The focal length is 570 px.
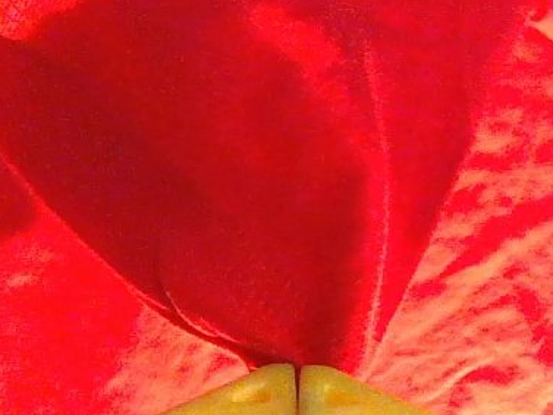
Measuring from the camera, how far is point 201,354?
16.4 cm

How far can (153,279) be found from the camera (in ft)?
0.472

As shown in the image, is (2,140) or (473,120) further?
(473,120)

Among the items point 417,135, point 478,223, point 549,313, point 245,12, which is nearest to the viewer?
point 245,12

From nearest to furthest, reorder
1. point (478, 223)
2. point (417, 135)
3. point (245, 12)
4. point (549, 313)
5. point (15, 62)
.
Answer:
point (15, 62) < point (245, 12) < point (417, 135) < point (478, 223) < point (549, 313)

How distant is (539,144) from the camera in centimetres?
21.0

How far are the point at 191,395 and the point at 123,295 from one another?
4.0 cm

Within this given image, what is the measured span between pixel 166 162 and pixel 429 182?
9.0 centimetres

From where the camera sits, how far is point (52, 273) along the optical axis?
0.140m

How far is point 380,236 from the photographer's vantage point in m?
0.174

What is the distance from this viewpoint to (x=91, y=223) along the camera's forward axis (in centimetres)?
13.8

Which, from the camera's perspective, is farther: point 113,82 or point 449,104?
point 449,104

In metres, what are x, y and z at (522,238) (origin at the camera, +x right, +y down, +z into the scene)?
(0.095, 0.012, 0.217)

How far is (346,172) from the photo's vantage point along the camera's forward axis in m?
0.165

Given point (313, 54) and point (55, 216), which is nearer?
point (55, 216)

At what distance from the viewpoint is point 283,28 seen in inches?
6.07

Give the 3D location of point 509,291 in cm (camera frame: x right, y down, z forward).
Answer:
(9.1, 3.2, 22.1)

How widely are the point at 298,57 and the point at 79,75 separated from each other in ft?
0.192

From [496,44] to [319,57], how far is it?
0.071 metres

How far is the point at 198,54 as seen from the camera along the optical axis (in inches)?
5.69

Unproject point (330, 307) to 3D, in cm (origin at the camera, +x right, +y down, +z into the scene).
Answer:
(1.4, 2.6, 15.3)

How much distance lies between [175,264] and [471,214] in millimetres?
112

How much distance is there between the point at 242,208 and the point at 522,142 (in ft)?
0.379
